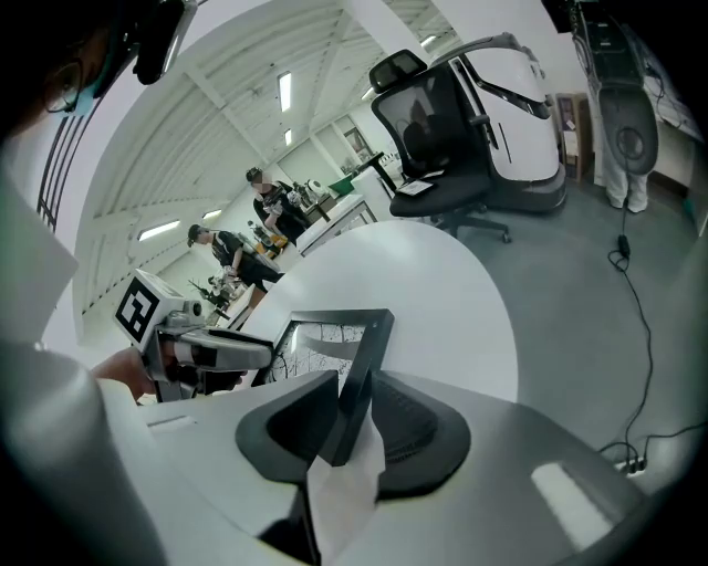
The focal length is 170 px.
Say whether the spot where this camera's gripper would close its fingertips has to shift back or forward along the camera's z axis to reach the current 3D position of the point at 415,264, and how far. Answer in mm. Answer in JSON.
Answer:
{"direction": "forward", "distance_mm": 53}

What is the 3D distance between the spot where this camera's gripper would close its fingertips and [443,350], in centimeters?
6.6

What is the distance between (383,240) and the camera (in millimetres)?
225

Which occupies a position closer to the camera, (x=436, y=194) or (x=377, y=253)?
(x=377, y=253)

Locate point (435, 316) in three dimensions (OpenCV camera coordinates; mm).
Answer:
(60, 23, 114)

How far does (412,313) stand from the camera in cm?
12.9

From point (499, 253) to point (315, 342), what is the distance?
1.049 meters

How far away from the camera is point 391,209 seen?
0.829 metres

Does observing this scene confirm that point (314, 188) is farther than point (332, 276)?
Yes

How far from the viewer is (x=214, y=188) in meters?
3.216

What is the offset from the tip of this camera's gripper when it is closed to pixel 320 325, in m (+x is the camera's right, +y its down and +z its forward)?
(-0.031, -0.007, 0.078)

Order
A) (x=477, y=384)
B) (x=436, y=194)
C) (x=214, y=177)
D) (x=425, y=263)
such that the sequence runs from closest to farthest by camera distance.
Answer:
(x=477, y=384) < (x=425, y=263) < (x=436, y=194) < (x=214, y=177)

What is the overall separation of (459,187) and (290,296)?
79.3cm

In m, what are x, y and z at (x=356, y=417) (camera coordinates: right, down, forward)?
(0.002, 0.091, 0.097)

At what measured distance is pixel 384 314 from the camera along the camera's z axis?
0.138 metres

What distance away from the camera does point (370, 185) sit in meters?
3.340

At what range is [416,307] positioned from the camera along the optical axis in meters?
0.129

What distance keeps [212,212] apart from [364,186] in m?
4.456

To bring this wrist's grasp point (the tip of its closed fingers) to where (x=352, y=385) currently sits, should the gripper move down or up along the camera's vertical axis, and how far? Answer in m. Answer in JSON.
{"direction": "down", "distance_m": 0.022}

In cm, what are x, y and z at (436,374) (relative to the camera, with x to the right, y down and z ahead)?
(5.1, 5.5, 9.0)

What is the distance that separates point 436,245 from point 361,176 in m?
4.102

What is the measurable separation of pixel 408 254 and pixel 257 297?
5.795ft

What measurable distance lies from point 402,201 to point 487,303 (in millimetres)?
855

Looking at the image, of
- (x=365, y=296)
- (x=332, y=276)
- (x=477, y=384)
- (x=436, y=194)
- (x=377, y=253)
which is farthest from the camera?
(x=436, y=194)

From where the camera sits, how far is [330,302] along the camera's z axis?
8.31 inches

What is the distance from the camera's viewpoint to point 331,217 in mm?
1315

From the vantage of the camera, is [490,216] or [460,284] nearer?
[460,284]
